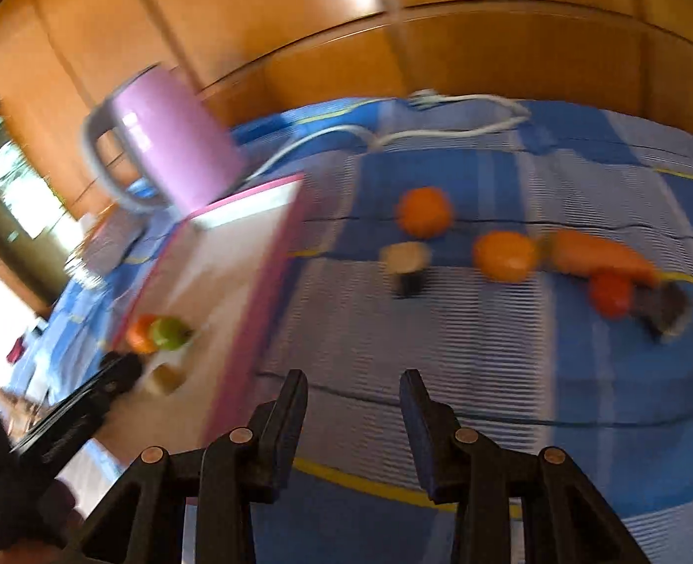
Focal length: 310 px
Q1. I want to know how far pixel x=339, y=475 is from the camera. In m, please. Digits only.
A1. 0.136

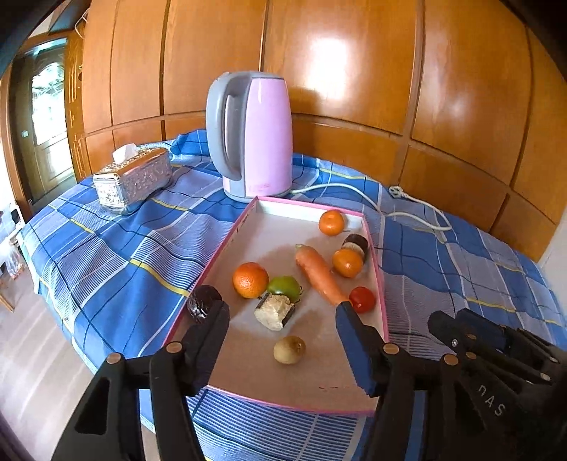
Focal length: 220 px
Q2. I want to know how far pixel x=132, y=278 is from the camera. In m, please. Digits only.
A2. 0.233

